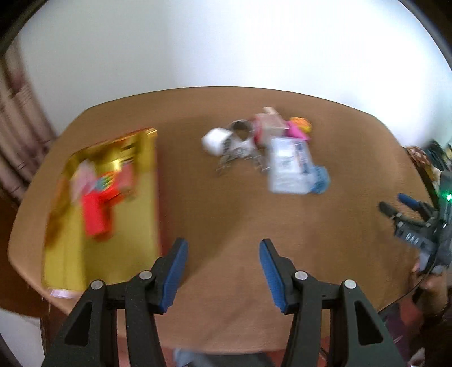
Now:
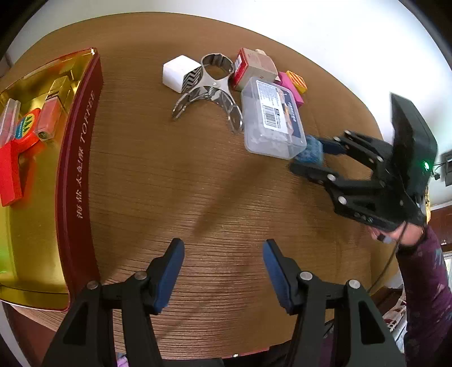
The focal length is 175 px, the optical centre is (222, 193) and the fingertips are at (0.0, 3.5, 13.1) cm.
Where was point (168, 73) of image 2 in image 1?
[208, 142]
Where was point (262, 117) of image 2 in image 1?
[280, 165]
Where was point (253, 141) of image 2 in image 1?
[275, 183]
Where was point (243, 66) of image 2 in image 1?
[260, 129]
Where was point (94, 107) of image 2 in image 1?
[160, 170]
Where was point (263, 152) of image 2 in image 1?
[283, 190]
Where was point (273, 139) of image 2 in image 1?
[290, 180]
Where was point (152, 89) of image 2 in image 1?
[199, 155]
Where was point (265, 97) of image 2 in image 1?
[280, 148]
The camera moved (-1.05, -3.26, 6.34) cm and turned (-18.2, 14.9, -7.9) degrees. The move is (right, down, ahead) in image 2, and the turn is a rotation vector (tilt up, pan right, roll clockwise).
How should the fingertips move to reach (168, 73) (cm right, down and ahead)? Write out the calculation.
In image 1: (208, 142)
Lens distortion: too large to triangulate
Depth ≈ 14.3 cm
Right of the camera ≈ -5.6 cm
Down from the camera ≈ -12.5 cm
Offset = (right, down, depth) - fingertips = (-5.6, -12.5, 14.3) - (0.0, 3.5, 13.1) = (-5.6, -16.0, 1.2) cm
Between the fingers? no
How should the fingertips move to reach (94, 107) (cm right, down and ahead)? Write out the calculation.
In image 1: (160, 170)
Lens distortion: too large to triangulate
Depth ≈ 12.3 cm
Right of the camera ≈ -12.9 cm
Down from the camera ≈ -8.7 cm
Offset = (right, down, depth) - fingertips = (-12.9, -8.7, 12.3) - (0.0, 3.5, 13.1) = (-12.9, -12.2, -0.8) cm
Between the fingers? no
